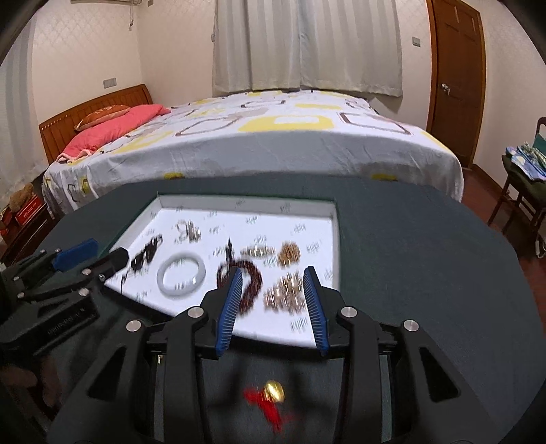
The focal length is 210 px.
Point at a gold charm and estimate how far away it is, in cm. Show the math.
Location: (289, 255)
Edges: (278, 254), (300, 254)
Span in pixels = 300 - 278 = 22 px
True span ≈ 2.8 cm
Distance from the camera = focal length × true span / span in pixels = 210 × 2.8 / 22 = 26.7 cm
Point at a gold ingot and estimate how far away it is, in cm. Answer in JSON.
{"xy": [273, 392], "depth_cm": 13.4}
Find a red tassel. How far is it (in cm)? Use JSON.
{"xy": [255, 397], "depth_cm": 13.0}
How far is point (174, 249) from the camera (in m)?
0.287
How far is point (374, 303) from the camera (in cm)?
20.0
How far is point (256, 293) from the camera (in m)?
0.221
